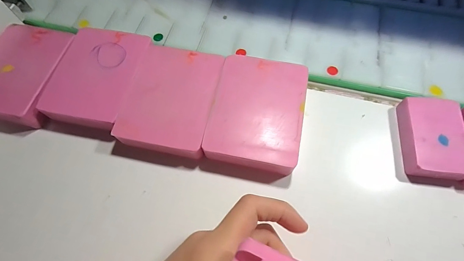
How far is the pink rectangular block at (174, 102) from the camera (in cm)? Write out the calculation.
Edge pixels: (180, 49), (155, 150)
Real size ≈ 9.7 cm
Size in the image = √((180 - 155)² + (150 - 49)²) = 104 px
Focal length ≈ 260 px
Depth = focal length · real size / size in the image = 260 · 9.7 / 104 = 24.2 cm
